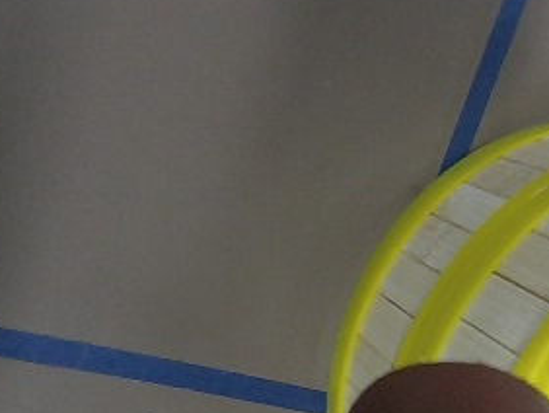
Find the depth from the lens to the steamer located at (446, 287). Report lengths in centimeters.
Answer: About 29.4 cm.
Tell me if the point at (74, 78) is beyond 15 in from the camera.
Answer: No
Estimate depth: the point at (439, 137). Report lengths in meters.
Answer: Looks like 0.346 m.
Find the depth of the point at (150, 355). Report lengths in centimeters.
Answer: 33.3 cm or so.
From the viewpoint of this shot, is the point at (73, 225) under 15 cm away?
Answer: No
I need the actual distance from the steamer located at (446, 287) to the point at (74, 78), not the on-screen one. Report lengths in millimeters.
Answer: They're about 138 mm apart.
